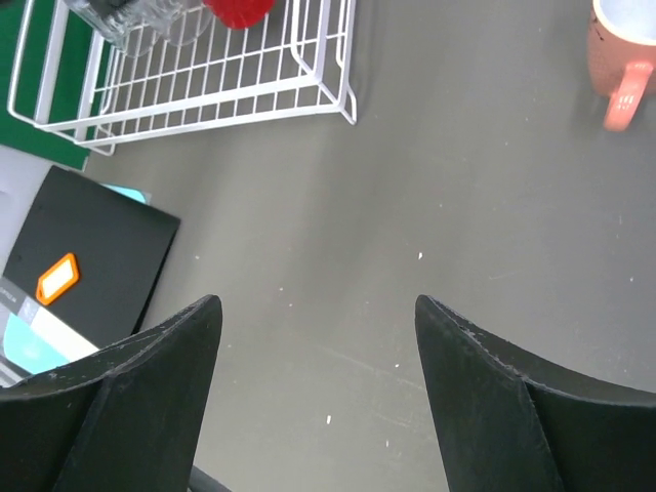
Forward distance along the gripper's pointing direction, fingertips to the red cup?
about 41.1 cm
Tell me how much farther the gripper must advance to line up with the orange mug.
about 17.2 cm
Give the horizontal offset in the image from the fingertips to the orange mug.
right 20.2 cm
